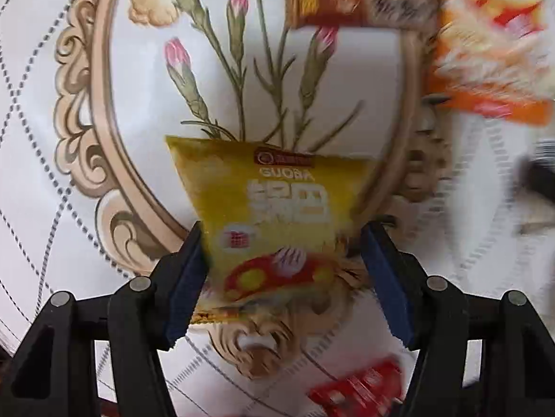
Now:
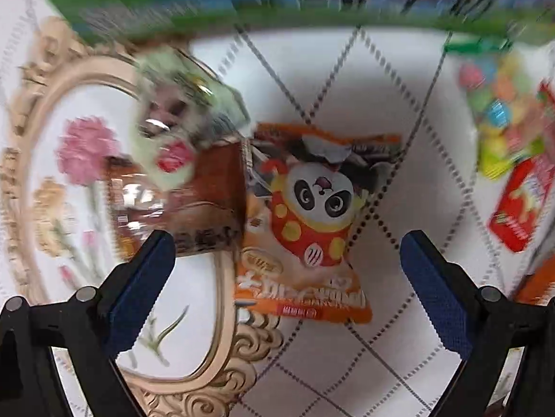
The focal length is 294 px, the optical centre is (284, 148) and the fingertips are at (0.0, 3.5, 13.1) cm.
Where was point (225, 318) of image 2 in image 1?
[404, 122]
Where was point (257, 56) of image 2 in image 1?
out of view
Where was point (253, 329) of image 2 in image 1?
[430, 144]
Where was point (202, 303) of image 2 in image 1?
[381, 99]
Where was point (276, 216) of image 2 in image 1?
out of view
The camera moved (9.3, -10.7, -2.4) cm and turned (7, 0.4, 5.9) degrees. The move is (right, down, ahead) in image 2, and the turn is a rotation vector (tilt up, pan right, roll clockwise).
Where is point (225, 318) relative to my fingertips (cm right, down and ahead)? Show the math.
Match in image 1: (404, 122)
Lens distortion: too large to triangulate
Depth by eye ≈ 15.8 cm
Right of the camera ≈ -3.6 cm
Down from the camera ≈ 10.6 cm
From the fingertips = (right, down, depth) − fingertips = (-3.6, 10.6, 15.8) − (0.0, 3.5, 13.1) = (-3.6, 7.1, 2.7) cm
Would the fingertips close on that exact spot? no
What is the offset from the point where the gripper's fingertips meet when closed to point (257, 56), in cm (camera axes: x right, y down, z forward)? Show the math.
Match in image 1: out of view, so can't triangulate
Depth by eye ≈ 15.1 cm
Right of the camera ≈ -1.4 cm
Down from the camera ≈ -4.9 cm
From the fingertips = (right, down, depth) − fingertips = (-1.4, -4.9, 15.1) − (0.0, 3.5, 13.1) = (-1.4, -8.4, 2.0) cm
Would the fingertips close on that exact spot? no
